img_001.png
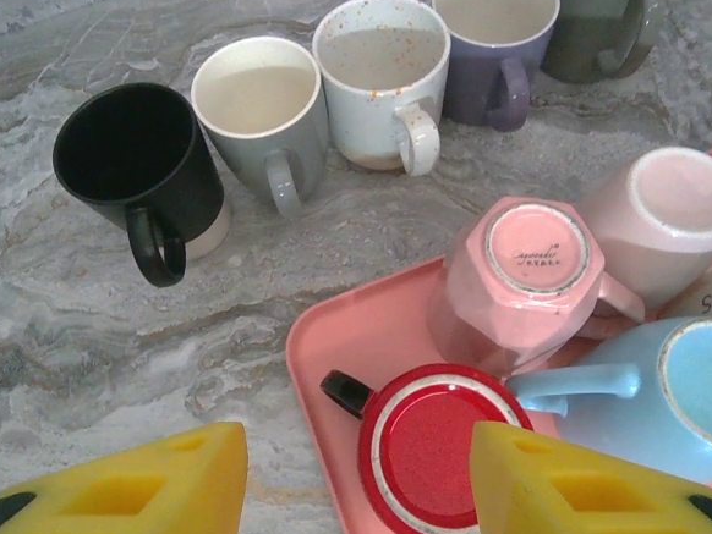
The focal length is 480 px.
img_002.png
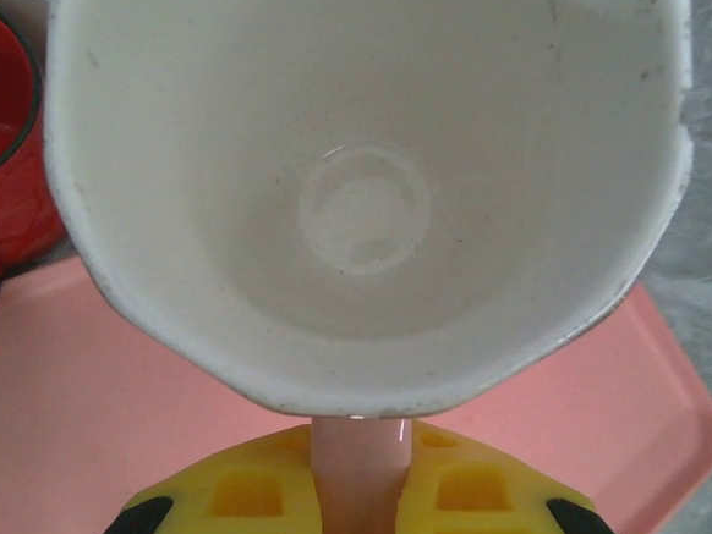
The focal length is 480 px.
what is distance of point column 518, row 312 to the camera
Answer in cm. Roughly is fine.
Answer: 7 cm
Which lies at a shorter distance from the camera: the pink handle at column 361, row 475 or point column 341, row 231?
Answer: the pink handle at column 361, row 475
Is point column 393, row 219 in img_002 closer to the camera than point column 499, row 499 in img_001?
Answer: no
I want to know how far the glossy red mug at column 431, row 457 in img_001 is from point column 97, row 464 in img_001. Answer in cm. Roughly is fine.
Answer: 17 cm
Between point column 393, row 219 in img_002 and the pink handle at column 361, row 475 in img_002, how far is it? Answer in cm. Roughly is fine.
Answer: 7 cm
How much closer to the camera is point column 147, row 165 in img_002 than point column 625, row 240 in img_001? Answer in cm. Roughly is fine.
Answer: 17 cm
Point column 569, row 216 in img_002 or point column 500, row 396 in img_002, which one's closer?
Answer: point column 569, row 216 in img_002
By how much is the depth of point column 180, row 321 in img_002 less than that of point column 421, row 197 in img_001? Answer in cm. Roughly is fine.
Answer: 31 cm
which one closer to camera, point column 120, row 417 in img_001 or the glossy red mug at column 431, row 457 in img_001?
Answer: the glossy red mug at column 431, row 457 in img_001
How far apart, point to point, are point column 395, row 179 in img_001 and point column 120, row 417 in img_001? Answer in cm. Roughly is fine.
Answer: 26 cm
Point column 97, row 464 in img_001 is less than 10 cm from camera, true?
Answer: yes
